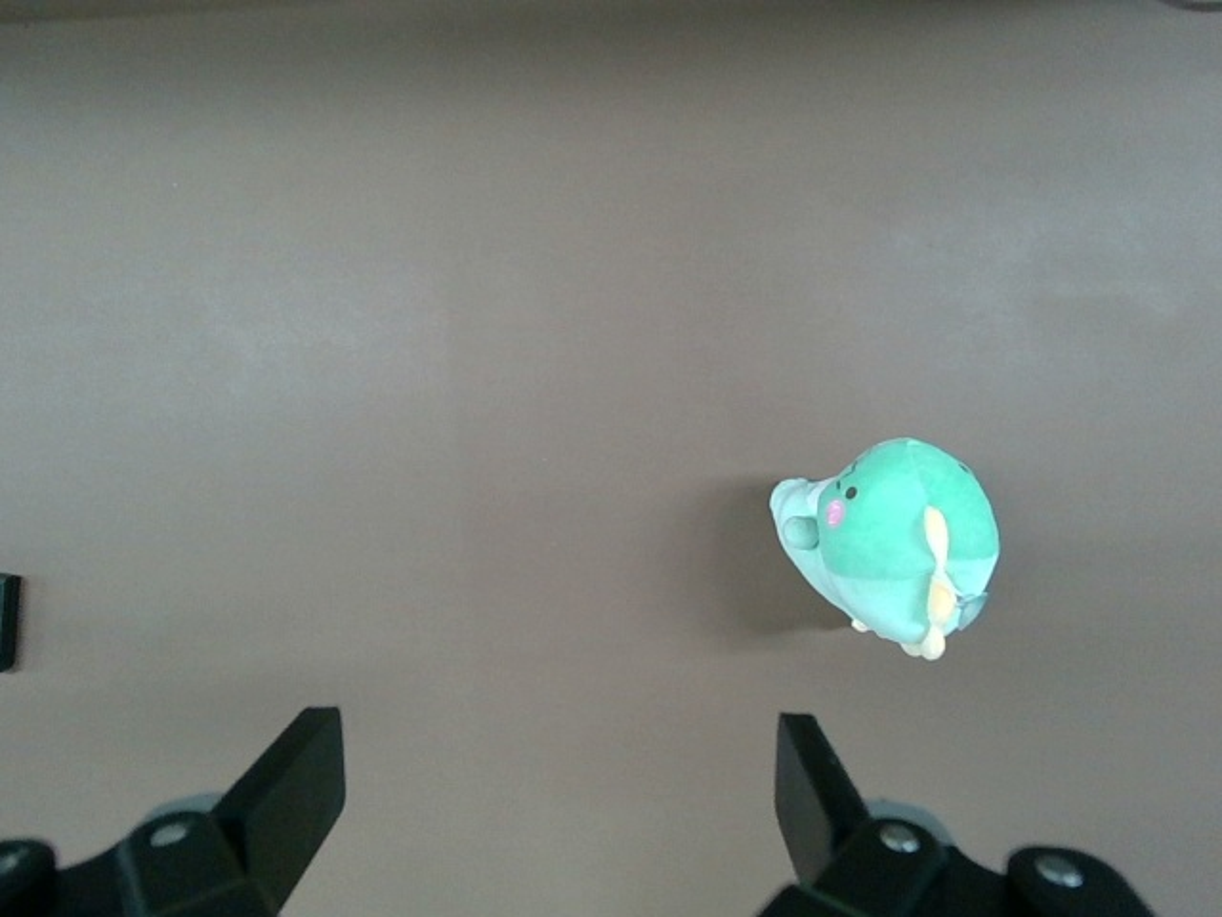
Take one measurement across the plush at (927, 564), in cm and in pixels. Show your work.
Actual size ≈ 11.3 cm
Edge pixels: (838, 475), (977, 614)
Apparent size = √((977 − 838)² + (614 − 475)²) = 197 px
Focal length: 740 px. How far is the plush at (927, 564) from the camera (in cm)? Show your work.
Distance = focal length × actual size / apparent size = 740 × 11.3 / 197 = 42.4 cm
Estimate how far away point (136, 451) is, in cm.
60.9
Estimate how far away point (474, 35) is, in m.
0.581
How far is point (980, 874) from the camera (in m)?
0.104
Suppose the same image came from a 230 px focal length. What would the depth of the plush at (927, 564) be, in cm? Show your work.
Distance = focal length × actual size / apparent size = 230 × 11.3 / 197 = 13.2 cm
